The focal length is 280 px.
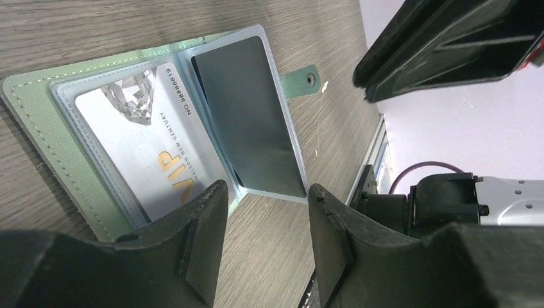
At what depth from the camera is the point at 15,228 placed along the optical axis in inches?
3.59

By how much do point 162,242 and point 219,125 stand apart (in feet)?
0.33

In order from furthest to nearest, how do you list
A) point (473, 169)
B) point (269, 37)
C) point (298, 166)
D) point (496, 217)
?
point (473, 169) → point (496, 217) → point (269, 37) → point (298, 166)

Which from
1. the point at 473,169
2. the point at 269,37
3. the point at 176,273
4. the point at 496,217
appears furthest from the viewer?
the point at 473,169

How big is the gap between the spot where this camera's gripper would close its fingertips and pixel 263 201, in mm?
67

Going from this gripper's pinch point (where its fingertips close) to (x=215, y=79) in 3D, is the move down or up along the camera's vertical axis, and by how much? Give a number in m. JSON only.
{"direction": "up", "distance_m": 0.058}

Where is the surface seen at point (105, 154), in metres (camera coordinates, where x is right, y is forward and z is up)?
(-0.067, 0.110, 0.001)

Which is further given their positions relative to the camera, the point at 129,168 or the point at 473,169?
the point at 473,169

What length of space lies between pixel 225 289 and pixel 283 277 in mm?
72

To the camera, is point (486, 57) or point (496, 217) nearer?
point (486, 57)

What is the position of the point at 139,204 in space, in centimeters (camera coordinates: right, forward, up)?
(-5.7, 11.9, -2.1)

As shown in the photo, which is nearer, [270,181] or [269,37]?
[270,181]

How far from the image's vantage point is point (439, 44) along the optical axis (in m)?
0.13

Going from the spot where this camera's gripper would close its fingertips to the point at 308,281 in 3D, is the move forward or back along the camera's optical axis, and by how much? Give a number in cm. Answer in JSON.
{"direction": "forward", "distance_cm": 12.1}

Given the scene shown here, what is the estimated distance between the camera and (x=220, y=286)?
16.9 cm

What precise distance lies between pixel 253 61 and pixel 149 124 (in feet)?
0.18

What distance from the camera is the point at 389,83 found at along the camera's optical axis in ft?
0.44

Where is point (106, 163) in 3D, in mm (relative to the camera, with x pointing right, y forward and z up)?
(-66, 110, -3)

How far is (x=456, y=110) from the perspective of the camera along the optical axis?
567mm

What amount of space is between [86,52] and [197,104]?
0.06 metres

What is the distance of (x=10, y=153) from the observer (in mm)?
91

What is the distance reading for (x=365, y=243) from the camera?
0.212ft

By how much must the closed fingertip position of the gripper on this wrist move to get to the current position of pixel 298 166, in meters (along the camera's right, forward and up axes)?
(0.016, -0.009, 0.012)

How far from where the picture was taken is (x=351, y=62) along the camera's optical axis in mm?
445

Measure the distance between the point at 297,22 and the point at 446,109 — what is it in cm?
44.8

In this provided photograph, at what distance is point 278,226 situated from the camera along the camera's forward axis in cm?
23.0

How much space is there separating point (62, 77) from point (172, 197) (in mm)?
66
